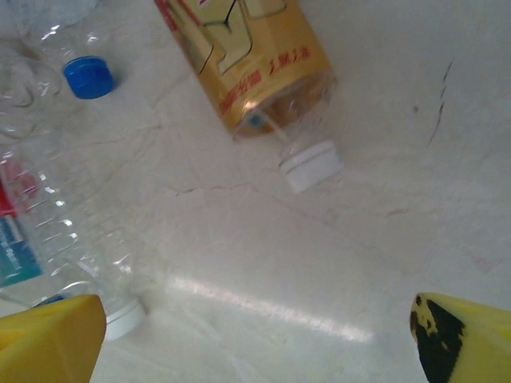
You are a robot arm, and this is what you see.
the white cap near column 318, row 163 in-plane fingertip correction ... right by 3 cm and up by 2 cm
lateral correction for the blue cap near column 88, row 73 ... left
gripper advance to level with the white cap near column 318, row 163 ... 8 cm
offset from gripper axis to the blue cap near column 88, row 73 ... left by 12 cm and up by 5 cm
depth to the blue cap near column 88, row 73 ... 22 cm
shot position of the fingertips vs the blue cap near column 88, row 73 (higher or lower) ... lower
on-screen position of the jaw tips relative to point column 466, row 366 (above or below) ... above
